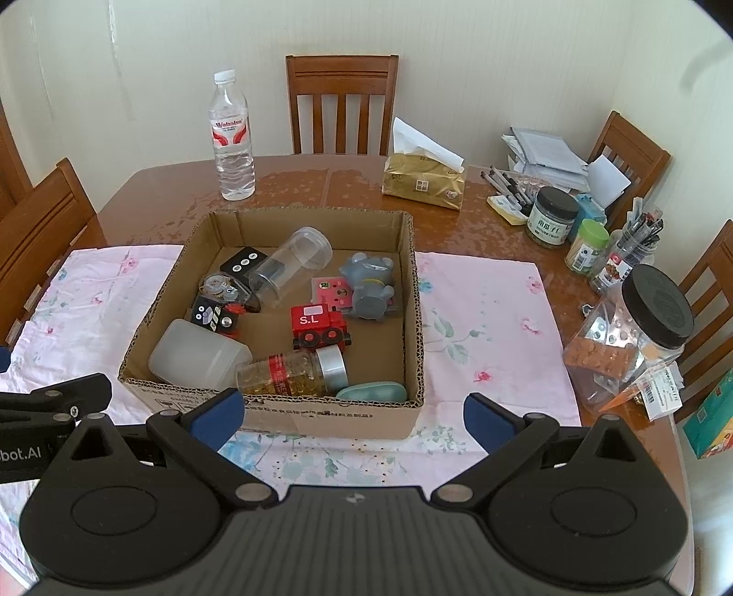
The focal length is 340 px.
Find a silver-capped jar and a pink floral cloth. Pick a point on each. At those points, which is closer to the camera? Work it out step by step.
Silver-capped jar: at (292, 372), depth ≈ 26.7 cm
Pink floral cloth: at (486, 330), depth ≈ 36.8 cm
Depths: 26.7 < 36.8
Closer to the camera: silver-capped jar
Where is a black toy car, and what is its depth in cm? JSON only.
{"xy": [212, 317], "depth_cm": 29.4}
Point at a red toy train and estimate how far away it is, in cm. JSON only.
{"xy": [318, 326], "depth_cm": 31.0}
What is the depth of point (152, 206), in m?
0.533
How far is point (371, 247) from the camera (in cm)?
42.8
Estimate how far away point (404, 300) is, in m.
0.354
